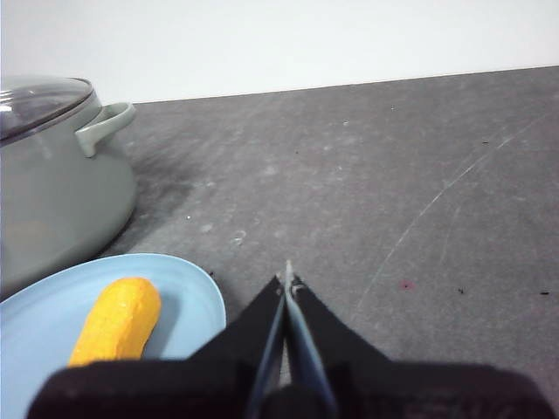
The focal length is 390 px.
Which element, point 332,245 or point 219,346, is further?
point 332,245

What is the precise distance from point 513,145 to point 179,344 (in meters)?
0.410

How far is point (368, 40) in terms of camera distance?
69.6cm

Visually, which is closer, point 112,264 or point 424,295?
point 424,295

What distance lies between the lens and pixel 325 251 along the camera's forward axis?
342 millimetres

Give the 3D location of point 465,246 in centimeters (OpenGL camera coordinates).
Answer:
(14.5, -3.1, -31.9)

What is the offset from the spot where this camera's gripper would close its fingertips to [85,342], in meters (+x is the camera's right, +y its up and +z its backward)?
(-0.123, -0.056, -0.107)

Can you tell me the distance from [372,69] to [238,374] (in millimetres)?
740

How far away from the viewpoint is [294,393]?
0.261 feet

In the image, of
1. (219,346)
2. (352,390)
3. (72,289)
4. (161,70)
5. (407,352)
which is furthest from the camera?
(161,70)

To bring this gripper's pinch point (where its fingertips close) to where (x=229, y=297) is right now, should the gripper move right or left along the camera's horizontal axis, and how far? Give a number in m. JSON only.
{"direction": "left", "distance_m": 0.045}

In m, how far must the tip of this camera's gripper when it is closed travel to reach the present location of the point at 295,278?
0.008

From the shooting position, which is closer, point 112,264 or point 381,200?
point 112,264

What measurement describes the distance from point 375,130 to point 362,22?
251 millimetres

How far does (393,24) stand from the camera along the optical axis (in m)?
0.672

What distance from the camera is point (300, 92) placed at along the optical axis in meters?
0.762

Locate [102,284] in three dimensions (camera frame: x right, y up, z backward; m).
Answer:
(-0.153, -0.063, -0.329)

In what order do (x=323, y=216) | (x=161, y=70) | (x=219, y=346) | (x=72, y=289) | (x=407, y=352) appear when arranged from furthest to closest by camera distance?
(x=161, y=70) → (x=323, y=216) → (x=72, y=289) → (x=407, y=352) → (x=219, y=346)

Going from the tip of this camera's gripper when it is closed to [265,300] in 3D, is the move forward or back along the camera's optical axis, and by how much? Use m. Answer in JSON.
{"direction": "back", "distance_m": 0.027}

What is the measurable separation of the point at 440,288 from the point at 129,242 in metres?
0.294

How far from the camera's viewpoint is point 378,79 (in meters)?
0.732

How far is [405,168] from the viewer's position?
44.4 cm

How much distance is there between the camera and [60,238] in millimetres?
330

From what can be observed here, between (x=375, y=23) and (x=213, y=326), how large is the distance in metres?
0.602

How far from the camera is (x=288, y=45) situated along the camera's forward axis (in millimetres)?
732

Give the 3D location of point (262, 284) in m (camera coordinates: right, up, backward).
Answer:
(-0.020, -0.062, -0.319)

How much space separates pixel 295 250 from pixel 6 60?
2.942 ft
